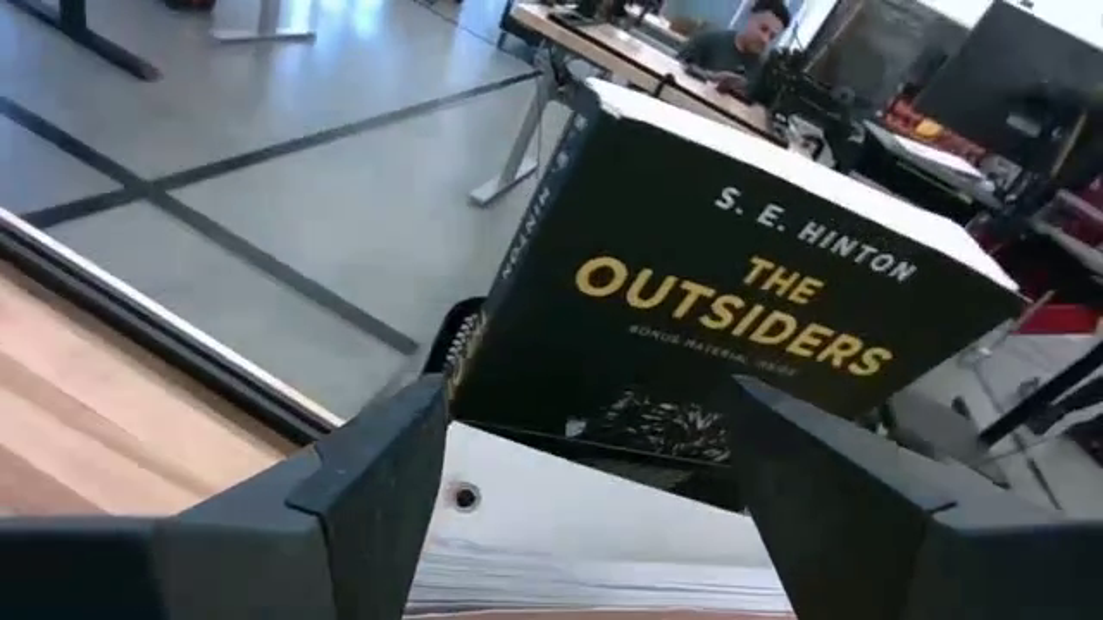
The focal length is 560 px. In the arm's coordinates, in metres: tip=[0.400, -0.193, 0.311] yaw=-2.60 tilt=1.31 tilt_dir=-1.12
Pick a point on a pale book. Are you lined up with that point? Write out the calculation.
Pale book: pixel (595, 534)
Going straight down, the gripper lands at: (516, 543)
Error right in the image: about 0.020 m
Error up in the image: about 0.004 m
Image right, in the arm's axes = (cos(yaw), sin(yaw)) = (cos(-2.60), sin(-2.60)) = (-0.857, -0.516)
Image up, in the arm's axes = (-sin(yaw), cos(yaw)) = (0.516, -0.857)
Move = error right * image right + error up * image up = 0.020 * (-0.857, -0.516) + 0.004 * (0.516, -0.857) = (-0.015, -0.014) m
Goal = tip + move = (0.400, -0.193) + (-0.015, -0.014) = (0.385, -0.207) m
Length of the move = sqrt((-0.015)^2 + (-0.014)^2) = 0.021 m
Lined up (within 0.02 m)? 0.021 >= 0.02, so no
